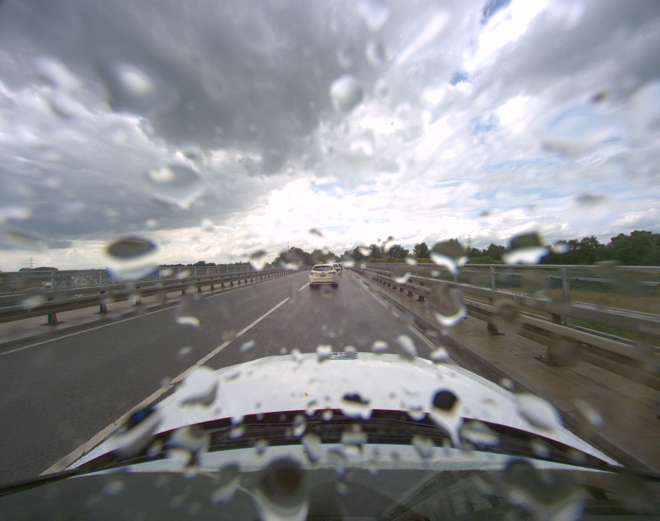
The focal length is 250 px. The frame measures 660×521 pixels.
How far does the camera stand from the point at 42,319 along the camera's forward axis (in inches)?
263

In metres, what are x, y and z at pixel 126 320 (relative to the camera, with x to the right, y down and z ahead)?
(-5.66, 1.67, 6.72)

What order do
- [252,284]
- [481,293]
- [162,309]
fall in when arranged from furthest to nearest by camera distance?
[252,284], [162,309], [481,293]

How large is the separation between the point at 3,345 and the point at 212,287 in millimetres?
9609

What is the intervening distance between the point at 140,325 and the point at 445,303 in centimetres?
756

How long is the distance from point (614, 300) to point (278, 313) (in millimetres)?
93579

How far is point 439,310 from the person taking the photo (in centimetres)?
685

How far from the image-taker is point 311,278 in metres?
14.3

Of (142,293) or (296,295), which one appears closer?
(142,293)

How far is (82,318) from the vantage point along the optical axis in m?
6.82

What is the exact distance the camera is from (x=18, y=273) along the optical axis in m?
8.12

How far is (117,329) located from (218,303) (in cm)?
349

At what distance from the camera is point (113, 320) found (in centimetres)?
686

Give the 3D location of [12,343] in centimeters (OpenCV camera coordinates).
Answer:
(-629, 162, 483)

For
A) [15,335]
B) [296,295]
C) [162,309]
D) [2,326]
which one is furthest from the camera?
[296,295]

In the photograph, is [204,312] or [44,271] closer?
[204,312]

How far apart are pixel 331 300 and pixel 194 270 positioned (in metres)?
13.3

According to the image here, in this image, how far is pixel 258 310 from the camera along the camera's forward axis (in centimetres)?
804

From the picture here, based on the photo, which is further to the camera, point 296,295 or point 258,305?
point 296,295

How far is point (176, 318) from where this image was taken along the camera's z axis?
7086 mm

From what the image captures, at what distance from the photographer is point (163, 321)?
6.73 meters

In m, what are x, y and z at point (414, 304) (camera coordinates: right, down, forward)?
(2.56, 1.45, 7.90)

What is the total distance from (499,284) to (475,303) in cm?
185
